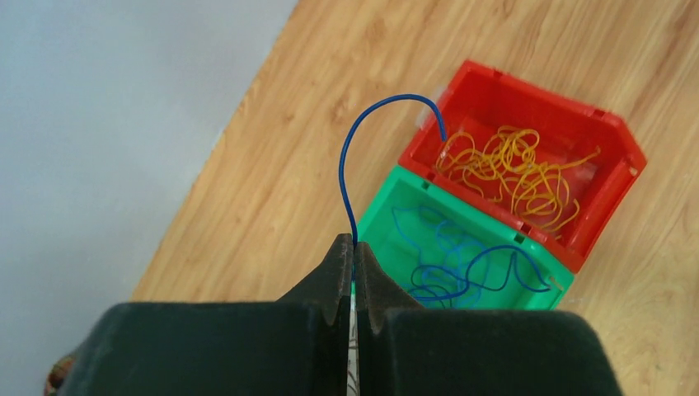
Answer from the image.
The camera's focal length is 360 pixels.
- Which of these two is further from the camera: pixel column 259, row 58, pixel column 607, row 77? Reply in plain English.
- Farther: pixel column 259, row 58
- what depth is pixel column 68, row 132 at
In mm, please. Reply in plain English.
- 344 millimeters, roughly.
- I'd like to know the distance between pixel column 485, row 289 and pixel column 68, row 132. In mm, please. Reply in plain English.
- Estimated: 440 millimeters.
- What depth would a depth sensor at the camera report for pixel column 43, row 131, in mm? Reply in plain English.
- 327 millimeters or so.
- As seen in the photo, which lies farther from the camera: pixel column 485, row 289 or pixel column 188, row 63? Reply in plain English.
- Pixel column 188, row 63 lies farther out.
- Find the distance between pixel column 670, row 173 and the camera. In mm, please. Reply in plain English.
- About 329 millimeters from the camera.
